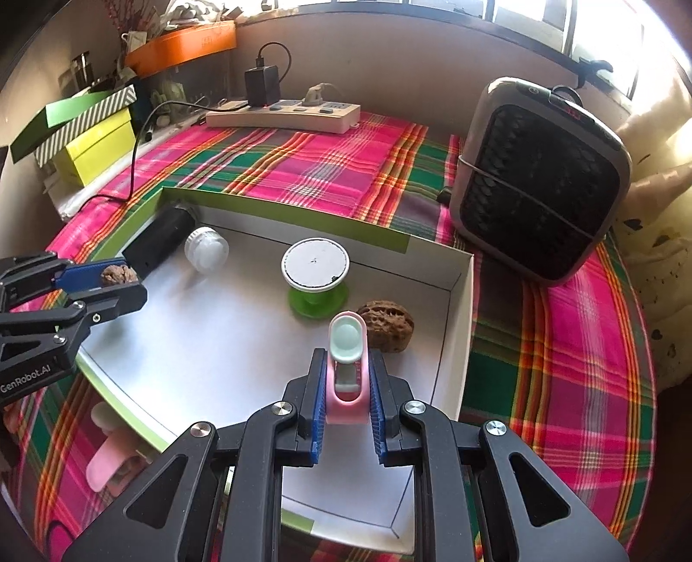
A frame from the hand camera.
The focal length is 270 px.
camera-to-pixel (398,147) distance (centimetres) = 29.0
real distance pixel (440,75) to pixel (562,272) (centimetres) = 38.2
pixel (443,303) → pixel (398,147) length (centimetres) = 22.7
